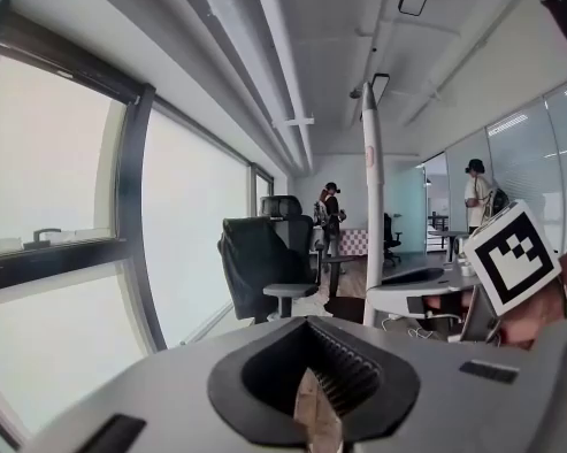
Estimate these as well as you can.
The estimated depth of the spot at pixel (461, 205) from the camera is 2.08 m.
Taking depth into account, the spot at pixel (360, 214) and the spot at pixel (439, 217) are 1.96 m apart.
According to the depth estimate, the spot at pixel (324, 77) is 2.17 m from the camera.
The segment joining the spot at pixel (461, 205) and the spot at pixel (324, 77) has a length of 3.12 m.
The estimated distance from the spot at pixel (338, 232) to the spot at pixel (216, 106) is 2.30 m.
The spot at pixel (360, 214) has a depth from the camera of 3.57 m.
